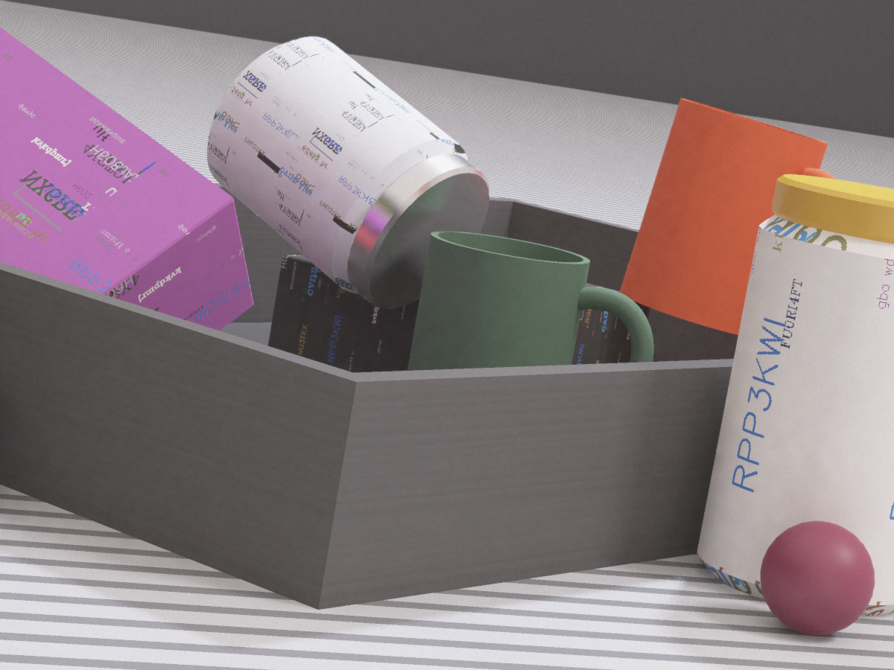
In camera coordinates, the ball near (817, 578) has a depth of 86.1 cm.
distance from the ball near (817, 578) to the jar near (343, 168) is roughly 36.2 cm
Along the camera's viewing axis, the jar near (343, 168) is 113.5 cm out.
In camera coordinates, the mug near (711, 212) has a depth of 125.1 cm.
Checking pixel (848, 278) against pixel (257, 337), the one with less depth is pixel (848, 278).
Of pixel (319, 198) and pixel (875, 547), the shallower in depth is pixel (875, 547).
